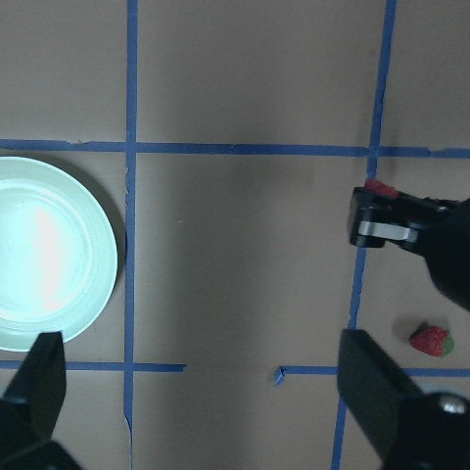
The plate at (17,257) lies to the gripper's left.
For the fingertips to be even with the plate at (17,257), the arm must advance 30.3 centimeters.
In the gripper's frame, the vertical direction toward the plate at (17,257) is down.
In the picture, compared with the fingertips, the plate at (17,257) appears higher.
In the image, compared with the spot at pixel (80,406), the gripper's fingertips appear higher.
